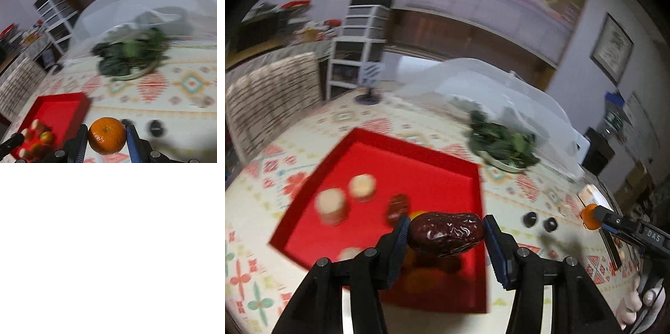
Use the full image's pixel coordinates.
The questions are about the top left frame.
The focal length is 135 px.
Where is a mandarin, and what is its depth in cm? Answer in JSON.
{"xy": [107, 135], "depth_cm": 11.2}
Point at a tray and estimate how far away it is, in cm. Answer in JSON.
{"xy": [62, 108], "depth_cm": 38.6}
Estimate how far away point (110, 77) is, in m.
0.38
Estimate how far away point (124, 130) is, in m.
0.12
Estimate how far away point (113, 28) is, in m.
0.53
